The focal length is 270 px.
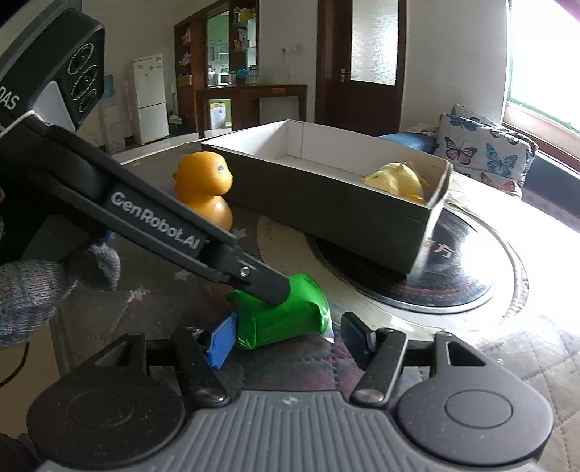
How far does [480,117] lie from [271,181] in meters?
1.700

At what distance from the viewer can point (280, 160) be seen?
445 millimetres

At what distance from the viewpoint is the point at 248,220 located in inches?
11.76

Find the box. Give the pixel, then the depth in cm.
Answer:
(363, 218), 22.7 cm

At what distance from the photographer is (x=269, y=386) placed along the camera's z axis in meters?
0.146

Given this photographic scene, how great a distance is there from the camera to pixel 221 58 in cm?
346.8

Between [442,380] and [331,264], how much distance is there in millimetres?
187

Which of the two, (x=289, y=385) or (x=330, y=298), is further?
(x=330, y=298)

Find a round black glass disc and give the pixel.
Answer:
(453, 280)

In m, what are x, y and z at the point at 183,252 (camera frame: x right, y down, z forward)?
(-0.037, 0.000, 0.089)

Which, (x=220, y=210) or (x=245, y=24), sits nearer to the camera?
(x=220, y=210)

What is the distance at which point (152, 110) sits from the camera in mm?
3351

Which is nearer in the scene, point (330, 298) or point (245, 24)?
point (330, 298)

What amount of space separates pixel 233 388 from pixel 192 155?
0.182 metres

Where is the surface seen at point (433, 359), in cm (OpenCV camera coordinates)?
(4.5, 3.3, 7.1)

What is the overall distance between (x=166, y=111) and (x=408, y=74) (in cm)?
377.4

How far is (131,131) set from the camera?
3.514m

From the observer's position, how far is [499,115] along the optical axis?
48.34 inches

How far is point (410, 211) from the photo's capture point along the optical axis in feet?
0.649
